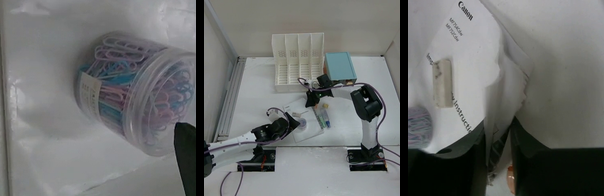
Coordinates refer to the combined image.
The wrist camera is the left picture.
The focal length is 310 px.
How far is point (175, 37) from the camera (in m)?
0.25
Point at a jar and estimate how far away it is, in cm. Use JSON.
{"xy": [143, 96], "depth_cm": 15.4}
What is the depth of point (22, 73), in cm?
16.4
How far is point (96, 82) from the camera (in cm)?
17.0
